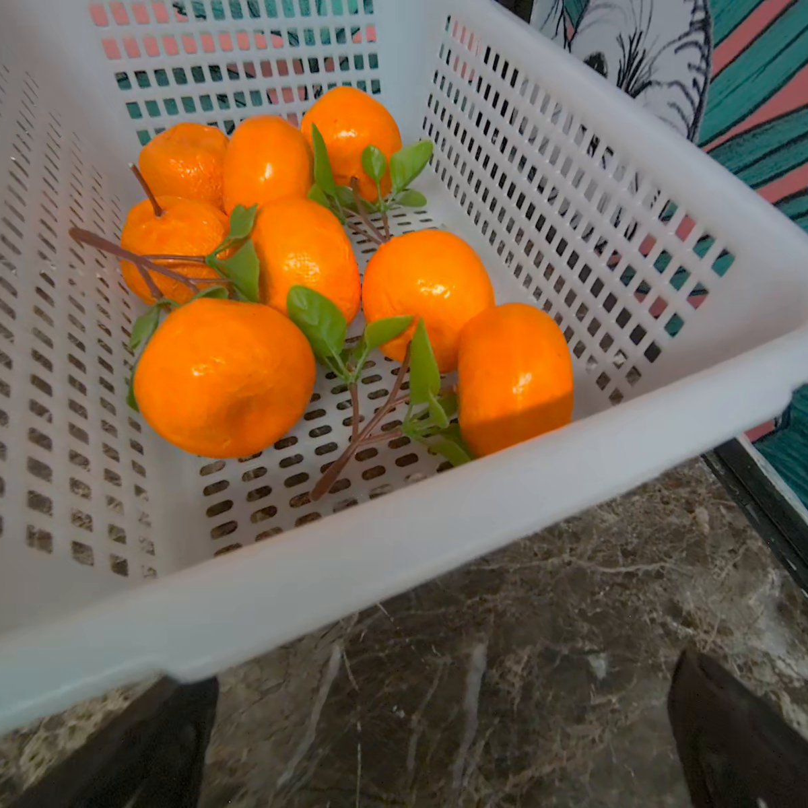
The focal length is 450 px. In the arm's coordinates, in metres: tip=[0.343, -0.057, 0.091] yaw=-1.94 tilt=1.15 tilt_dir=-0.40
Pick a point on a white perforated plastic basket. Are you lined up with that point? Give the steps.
White perforated plastic basket: at (501, 503)
Spot straight below the gripper: (427, 727)
Gap right in the picture ≈ 0.010 m
Gap up in the picture ≈ 0.026 m
Picture right, in the arm's axes = (cos(yaw), sin(yaw)) = (cos(-1.94), sin(-1.94)) = (-0.361, -0.933)
Picture up, in the arm's axes = (-sin(yaw), cos(yaw)) = (0.933, -0.361)
Move = gap right * picture right + gap up * picture up = 0.010 * (-0.361, -0.933) + 0.026 * (0.933, -0.361) = (0.021, -0.019) m
New position = tip + move = (0.343, -0.057) + (0.021, -0.019) = (0.364, -0.076) m
Length of the move = sqrt(0.021^2 + (-0.019)^2) = 0.028 m
Lined up (within 0.02 m)? 0.028 >= 0.02, so no
